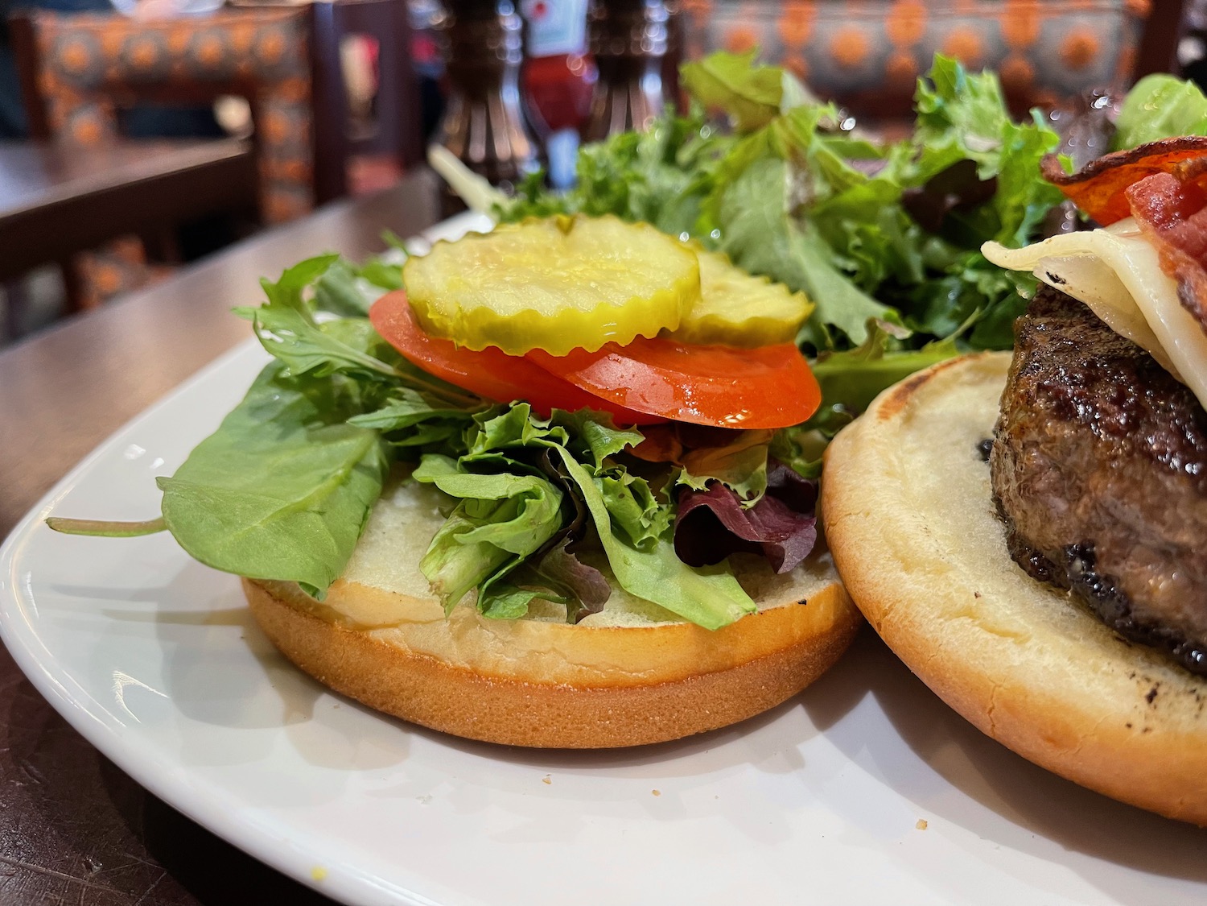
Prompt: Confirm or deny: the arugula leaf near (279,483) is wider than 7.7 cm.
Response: no

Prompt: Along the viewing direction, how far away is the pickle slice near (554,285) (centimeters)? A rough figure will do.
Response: 23 cm

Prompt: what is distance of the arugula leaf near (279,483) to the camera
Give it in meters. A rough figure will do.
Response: 0.22 m

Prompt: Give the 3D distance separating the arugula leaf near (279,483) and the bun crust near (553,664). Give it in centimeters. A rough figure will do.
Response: 6 cm

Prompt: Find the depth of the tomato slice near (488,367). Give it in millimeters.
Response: 230 mm

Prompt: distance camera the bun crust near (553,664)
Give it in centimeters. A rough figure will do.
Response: 21 cm

